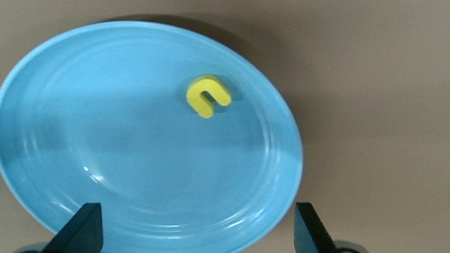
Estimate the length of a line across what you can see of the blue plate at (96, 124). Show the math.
Actual span ≈ 19.1 cm
Edges: (10, 74), (285, 212)
Span in pixels = √((285 - 10)² + (212 - 74)²) = 308 px
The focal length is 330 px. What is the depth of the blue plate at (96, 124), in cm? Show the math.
Distance from the camera = focal length · actual span / span in pixels = 330 · 19.1 / 308 = 20.5 cm
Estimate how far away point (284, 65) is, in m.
0.206
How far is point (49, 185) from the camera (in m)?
0.234
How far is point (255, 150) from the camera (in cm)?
22.4
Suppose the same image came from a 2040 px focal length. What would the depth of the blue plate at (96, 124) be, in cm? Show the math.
Distance from the camera = focal length · actual span / span in pixels = 2040 · 19.1 / 308 = 126.5 cm
